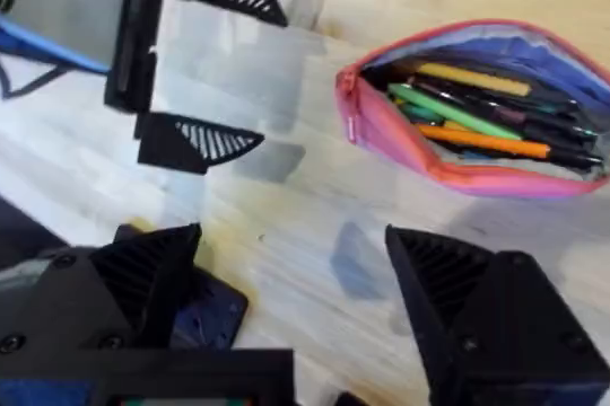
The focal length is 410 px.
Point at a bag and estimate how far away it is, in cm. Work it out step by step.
Location: (507, 45)
Endpoints: (447, 186), (523, 22)
Apparent size = sqrt((523 - 447)^2 + (186 - 22)^2) = 181 px
Physical size ≈ 11.8 cm
Distance from the camera = focal length * physical size / apparent size = 410 * 11.8 / 181 = 26.7 cm
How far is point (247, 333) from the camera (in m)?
0.456
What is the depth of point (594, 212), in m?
0.330
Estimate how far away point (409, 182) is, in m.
0.390
